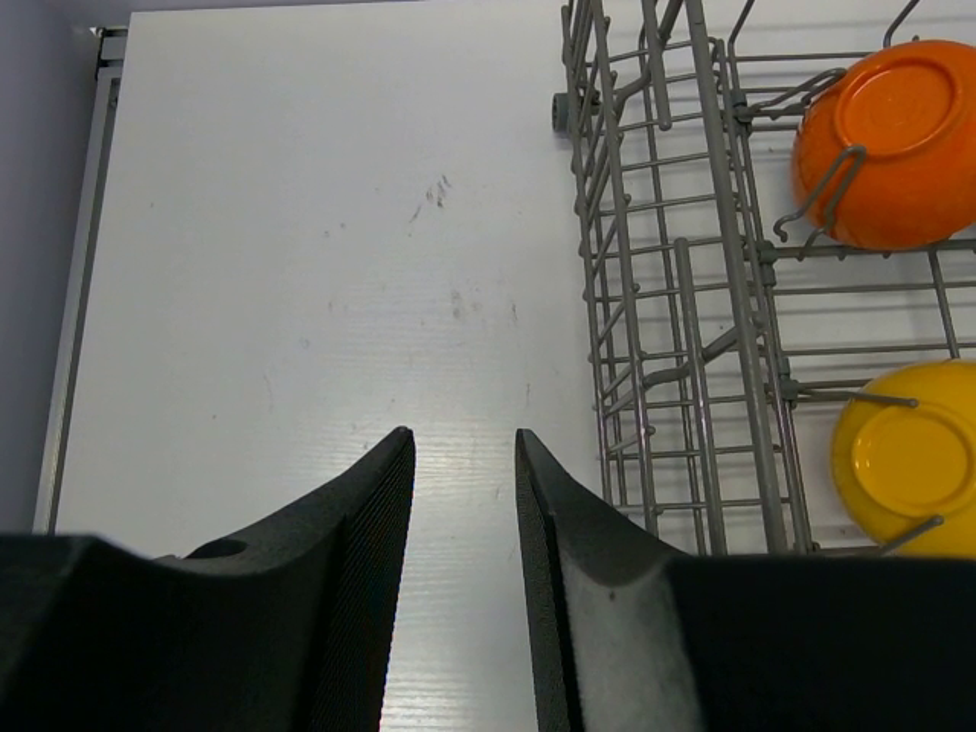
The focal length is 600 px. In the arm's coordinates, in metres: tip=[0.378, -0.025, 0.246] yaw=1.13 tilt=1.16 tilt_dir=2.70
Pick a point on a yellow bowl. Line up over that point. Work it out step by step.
Yellow bowl: at (903, 461)
Going straight down, the gripper lands at: (480, 501)
Error right in the picture ≈ 0.199 m
Error up in the picture ≈ 0.013 m
Picture right, in the arm's axes = (cos(yaw), sin(yaw)) = (cos(1.13), sin(1.13)) = (0.427, 0.904)
Picture up, in the arm's axes = (-sin(yaw), cos(yaw)) = (-0.904, 0.427)
Move = error right × picture right + error up × picture up = 0.199 × (0.427, 0.904) + 0.013 × (-0.904, 0.427) = (0.073, 0.185) m
Target = tip + move = (0.378, -0.025) + (0.073, 0.185) = (0.451, 0.160) m
Length of the move = √(0.073² + 0.185²) = 0.199 m
Lined up before the move (within 0.02 m)? 0.199 ≥ 0.02, so no
